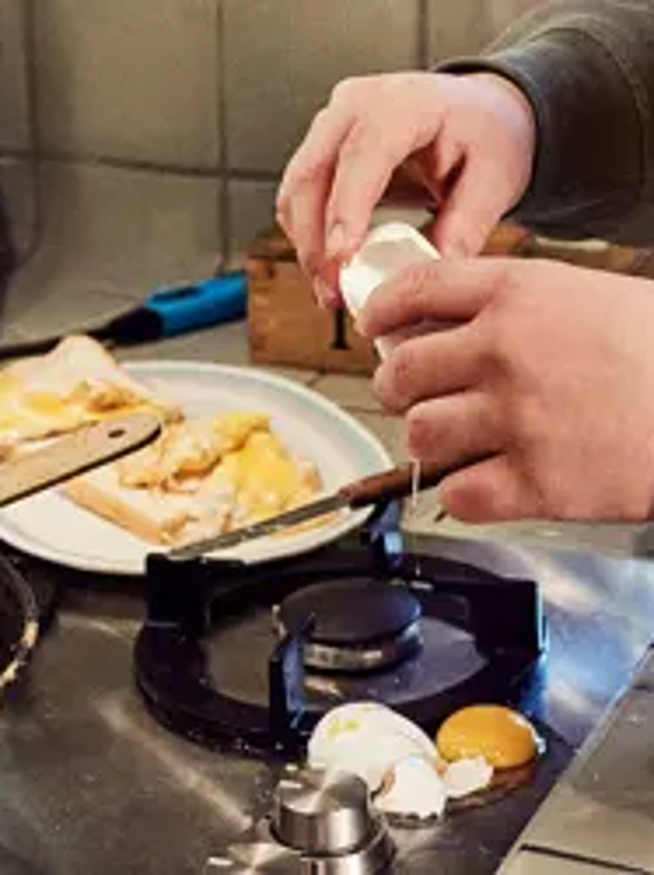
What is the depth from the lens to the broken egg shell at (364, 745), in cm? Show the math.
Edges: (318, 721), (436, 766)
Actual span across the line of sight ~ 4.6 cm
Apparent span = sqrt((436 - 318)**2 + (766 - 721)**2) = 126 px
Focal length ~ 2340 px
Depth = focal length * actual span / apparent span = 2340 * 4.6 / 126 = 85.4 cm
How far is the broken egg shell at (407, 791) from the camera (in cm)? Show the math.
Edges: (374, 798), (449, 798)
Actual span across the line of sight ~ 2.7 cm
Apparent span = 449 - 374 = 75 px
Depth = focal length * actual span / apparent span = 2340 * 2.7 / 75 = 84.2 cm
